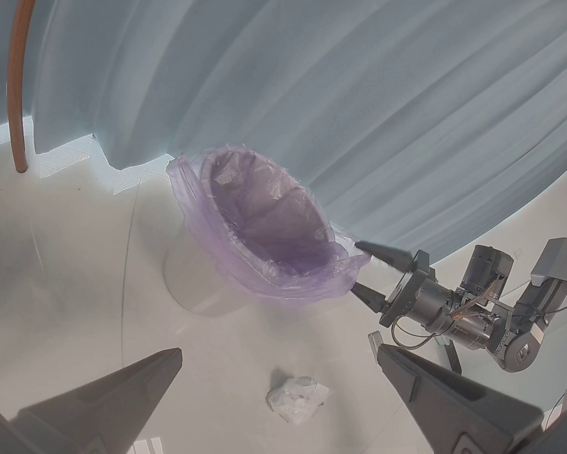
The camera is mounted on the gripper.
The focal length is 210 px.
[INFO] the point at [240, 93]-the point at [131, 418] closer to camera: the point at [131, 418]
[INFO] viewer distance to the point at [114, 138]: 361 millimeters
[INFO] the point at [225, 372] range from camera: 333 millimeters
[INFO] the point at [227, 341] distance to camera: 377 millimeters
